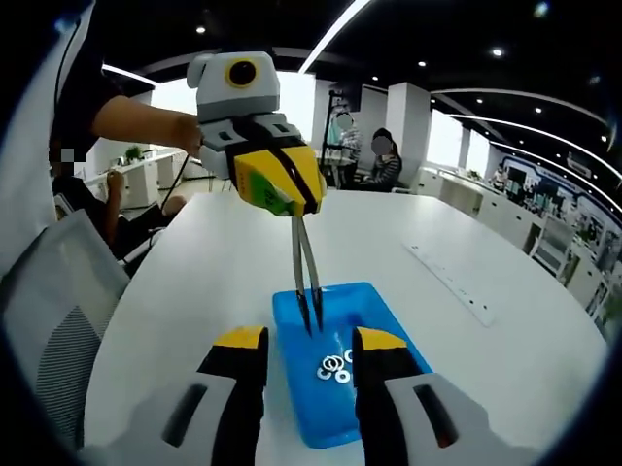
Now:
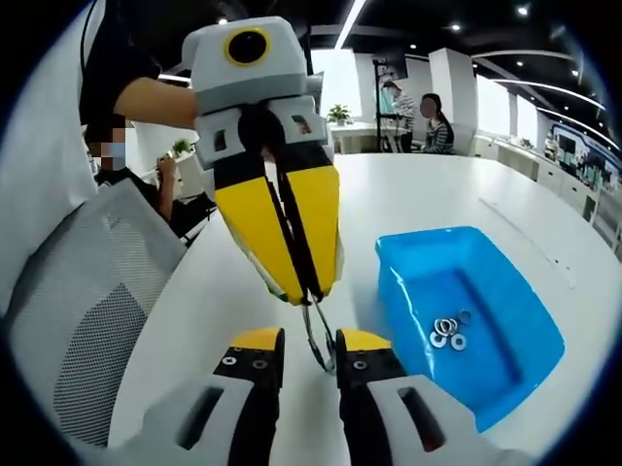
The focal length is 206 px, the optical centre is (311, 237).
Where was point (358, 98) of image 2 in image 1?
[311, 123]
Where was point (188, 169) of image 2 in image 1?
[136, 177]
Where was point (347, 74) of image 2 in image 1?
[304, 99]
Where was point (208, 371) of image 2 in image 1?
[151, 385]
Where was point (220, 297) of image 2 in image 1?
[156, 327]
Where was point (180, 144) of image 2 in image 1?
[132, 150]
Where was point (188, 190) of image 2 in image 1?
[135, 200]
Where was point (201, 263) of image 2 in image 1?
[141, 294]
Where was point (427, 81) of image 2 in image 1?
[380, 113]
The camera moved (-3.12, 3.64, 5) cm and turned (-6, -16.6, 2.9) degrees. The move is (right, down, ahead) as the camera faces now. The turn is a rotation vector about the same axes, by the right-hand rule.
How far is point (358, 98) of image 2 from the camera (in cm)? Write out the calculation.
In image 1: (311, 123)
Lens distortion: too large to triangulate
Depth ≈ 354.1 cm
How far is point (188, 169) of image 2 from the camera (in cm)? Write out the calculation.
In image 1: (136, 177)
Lens distortion: too large to triangulate
Depth ≈ 279.2 cm
